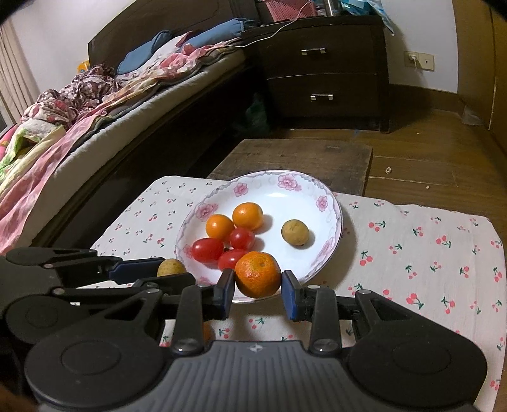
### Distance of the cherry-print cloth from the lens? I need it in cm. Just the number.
19.5

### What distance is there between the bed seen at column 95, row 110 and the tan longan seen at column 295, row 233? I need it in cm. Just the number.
57.2

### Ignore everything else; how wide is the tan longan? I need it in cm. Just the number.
3.1

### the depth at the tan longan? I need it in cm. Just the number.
23.4

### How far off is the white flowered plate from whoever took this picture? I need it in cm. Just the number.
19.9

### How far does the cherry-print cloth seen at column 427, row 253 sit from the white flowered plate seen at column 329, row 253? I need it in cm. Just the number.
11.3

